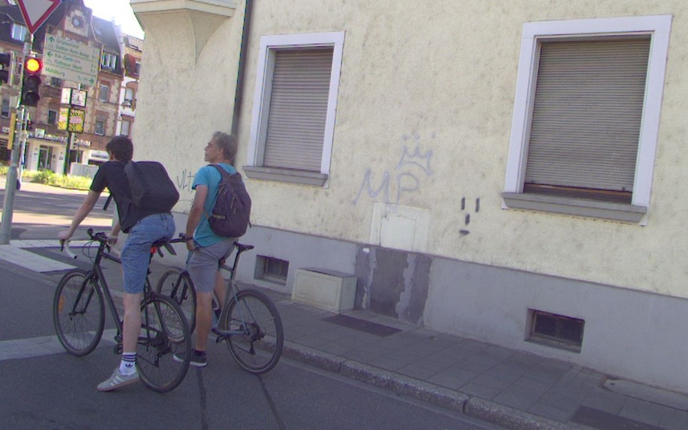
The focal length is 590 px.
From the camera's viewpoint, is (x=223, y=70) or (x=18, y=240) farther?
(x=18, y=240)

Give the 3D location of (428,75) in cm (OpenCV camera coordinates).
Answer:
(107, -169, 736)

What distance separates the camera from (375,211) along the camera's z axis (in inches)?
304

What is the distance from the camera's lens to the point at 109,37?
68.5 meters

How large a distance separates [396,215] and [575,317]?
246 cm

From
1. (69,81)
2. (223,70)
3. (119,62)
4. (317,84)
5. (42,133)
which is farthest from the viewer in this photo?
(119,62)

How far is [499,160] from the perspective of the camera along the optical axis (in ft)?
22.5

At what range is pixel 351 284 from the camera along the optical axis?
7.54 metres

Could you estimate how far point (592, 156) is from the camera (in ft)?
21.1

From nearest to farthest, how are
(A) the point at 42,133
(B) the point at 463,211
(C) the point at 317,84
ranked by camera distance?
(B) the point at 463,211 → (C) the point at 317,84 → (A) the point at 42,133

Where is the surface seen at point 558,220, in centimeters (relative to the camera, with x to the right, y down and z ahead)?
(239, 5, 646)

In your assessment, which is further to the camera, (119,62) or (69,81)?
(119,62)

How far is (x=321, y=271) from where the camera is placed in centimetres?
783

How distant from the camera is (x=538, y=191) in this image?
266 inches

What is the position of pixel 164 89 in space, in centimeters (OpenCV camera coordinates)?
(-302, -205, 1007)

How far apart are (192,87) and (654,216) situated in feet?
23.1

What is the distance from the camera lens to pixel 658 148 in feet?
19.5

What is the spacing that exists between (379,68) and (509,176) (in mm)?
2264

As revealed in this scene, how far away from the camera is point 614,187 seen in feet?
20.7

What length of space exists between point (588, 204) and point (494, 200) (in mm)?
1088

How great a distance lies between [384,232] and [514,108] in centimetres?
220

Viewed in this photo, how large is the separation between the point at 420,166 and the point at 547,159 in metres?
1.53

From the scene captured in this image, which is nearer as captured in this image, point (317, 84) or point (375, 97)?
point (375, 97)
